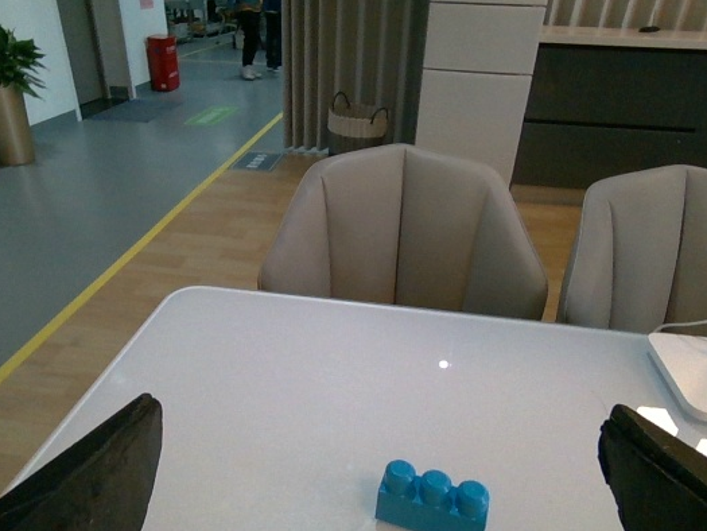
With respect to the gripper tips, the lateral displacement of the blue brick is 6.9 cm right.
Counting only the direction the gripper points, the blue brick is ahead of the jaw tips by 23.0 cm.
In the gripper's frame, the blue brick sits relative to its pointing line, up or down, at 30.3 cm down.
